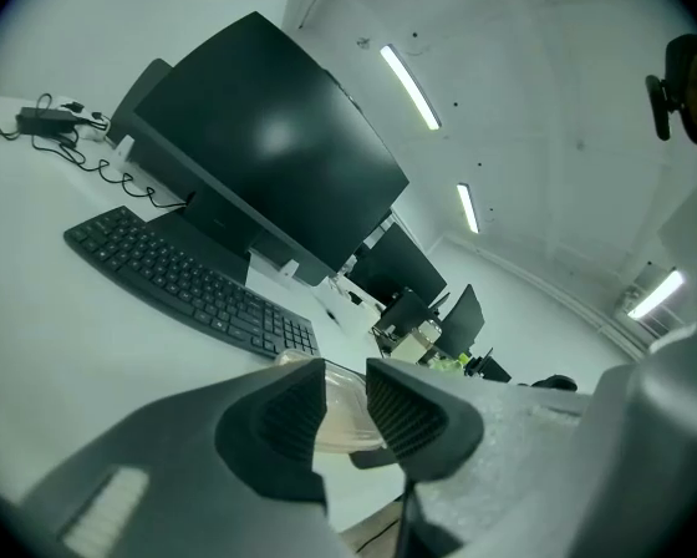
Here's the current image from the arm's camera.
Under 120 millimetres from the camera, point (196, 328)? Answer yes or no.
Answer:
no
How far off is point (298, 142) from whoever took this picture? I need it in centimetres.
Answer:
Maybe 28.6 centimetres.
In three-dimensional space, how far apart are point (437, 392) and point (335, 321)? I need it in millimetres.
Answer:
roughly 525 millimetres
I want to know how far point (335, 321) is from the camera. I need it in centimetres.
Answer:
I'd estimate 57.3 centimetres.
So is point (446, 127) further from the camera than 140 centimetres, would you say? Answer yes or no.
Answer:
yes
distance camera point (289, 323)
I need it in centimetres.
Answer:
That's 34.1 centimetres.
